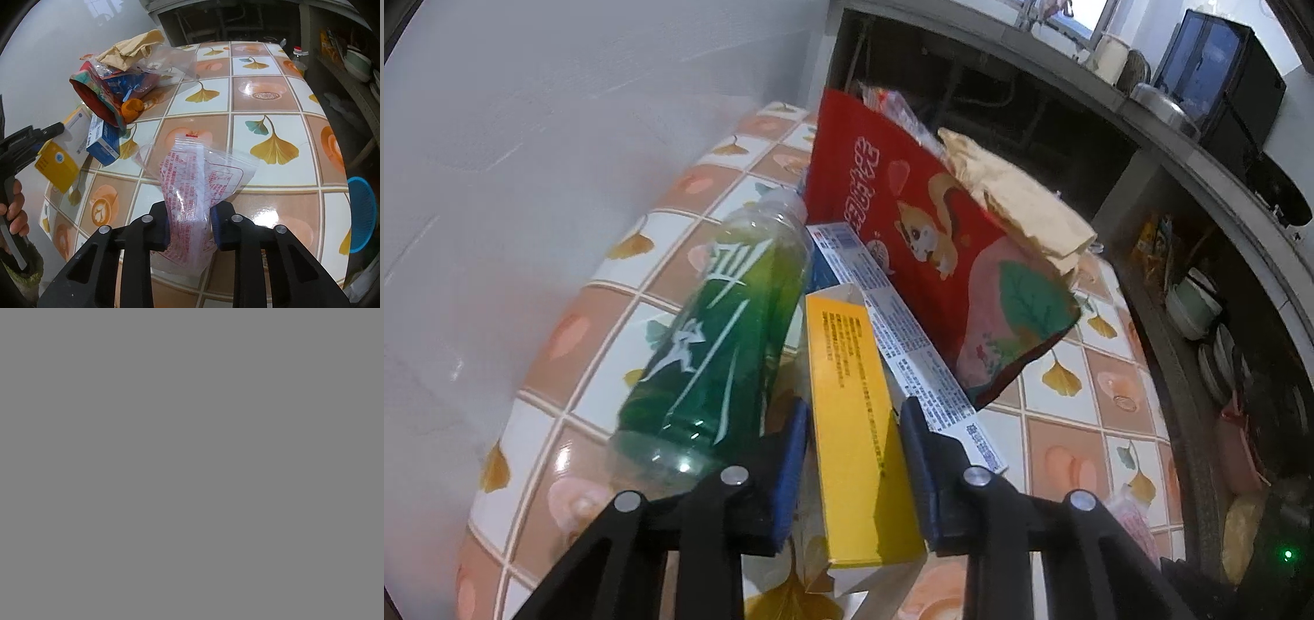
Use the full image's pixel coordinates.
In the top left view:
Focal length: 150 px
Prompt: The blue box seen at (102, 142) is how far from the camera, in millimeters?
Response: 165 mm

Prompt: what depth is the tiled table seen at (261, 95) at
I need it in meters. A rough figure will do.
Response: 0.18 m

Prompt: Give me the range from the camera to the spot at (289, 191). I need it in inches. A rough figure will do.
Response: 4 in

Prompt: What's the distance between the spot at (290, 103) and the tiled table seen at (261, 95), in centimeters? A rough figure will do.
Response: 4 cm

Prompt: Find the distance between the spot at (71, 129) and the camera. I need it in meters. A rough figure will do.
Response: 0.17 m

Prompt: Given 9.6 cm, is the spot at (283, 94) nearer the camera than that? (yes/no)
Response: no

